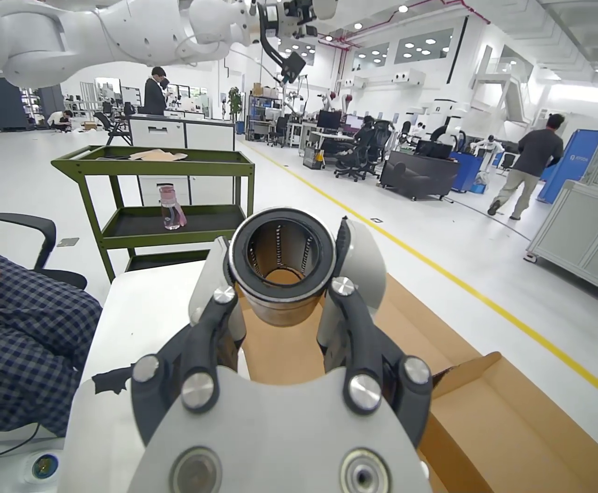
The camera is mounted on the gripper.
### which is deeper the green cart at x=153, y=196 or the spot at x=408, y=88
A) the green cart at x=153, y=196 B) the spot at x=408, y=88
B)

### Say how far the green cart at x=153, y=196 is from the spot at x=517, y=47.
A) 11.7 meters B) 2.8 meters C) 5.8 meters
C)

### Which is the more distant of the spot at x=89, y=136 and the spot at x=517, y=47?
A) the spot at x=89, y=136 B) the spot at x=517, y=47
A)

### Depth of the spot at x=91, y=238 from the viewer?
A) 1.6 meters B) 0.9 meters
A)

### what is distance between the spot at x=408, y=88 and the spot at x=479, y=342
A) 5.3 meters B) 21.3 meters C) 10.6 meters D) 2.7 meters
A)

### How far off is the spot at x=382, y=145 from whoever took this picture?
A) 14.1 meters B) 7.3 meters C) 3.8 meters D) 27.1 meters
C)

### How far away does the spot at x=521, y=358 sit from the point where this was shot?
A) 5.7 meters B) 1.8 meters C) 3.3 meters D) 1.0 meters
D)

